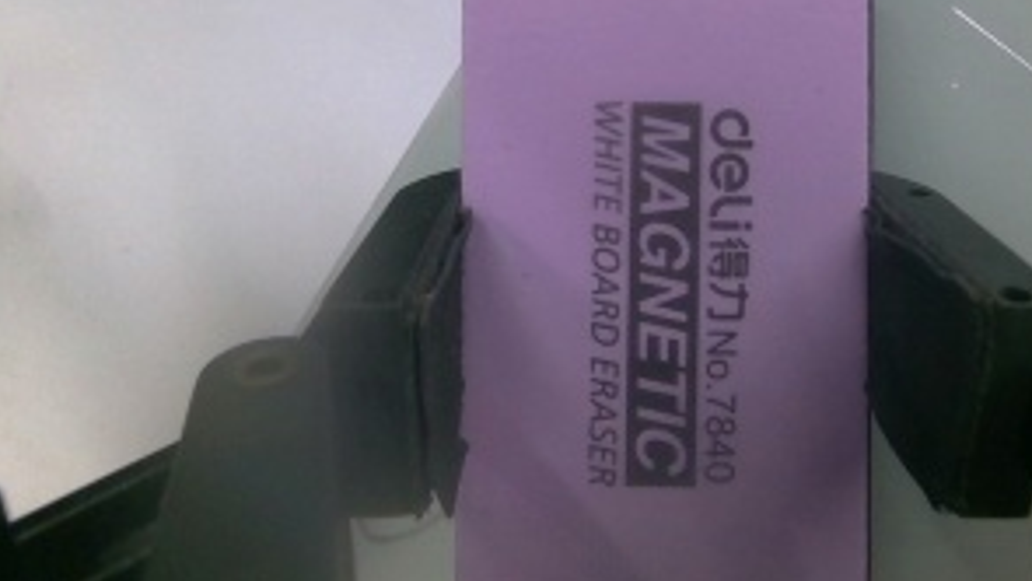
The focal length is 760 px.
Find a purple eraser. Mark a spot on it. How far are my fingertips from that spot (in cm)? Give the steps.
Where the fingertips would meet: at (650, 225), depth ≈ 11.2 cm
Purple eraser: at (666, 12), depth ≈ 8.1 cm
Forward = object depth − fingertip depth = 8.1 − 11.2 = -3.1 cm
Right of the fingertips ≈ -0.1 cm
Down from the fingertips ≈ -2.5 cm
Straight-line distance = √(forward² + right² + down²) = √((-3.1)² + (-0.1)² + (-2.5)²) = 4.0 cm
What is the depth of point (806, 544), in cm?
7.7
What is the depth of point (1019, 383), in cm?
6.6
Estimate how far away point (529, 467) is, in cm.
8.0
